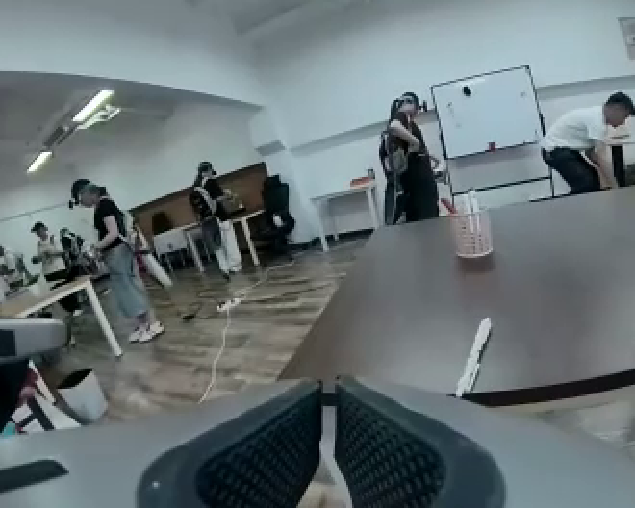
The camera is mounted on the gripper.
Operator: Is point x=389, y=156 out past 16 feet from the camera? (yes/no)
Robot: no
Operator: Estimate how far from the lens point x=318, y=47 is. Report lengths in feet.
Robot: ~10.7 feet
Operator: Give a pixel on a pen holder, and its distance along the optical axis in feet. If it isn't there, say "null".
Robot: x=470, y=229, 1.8 feet
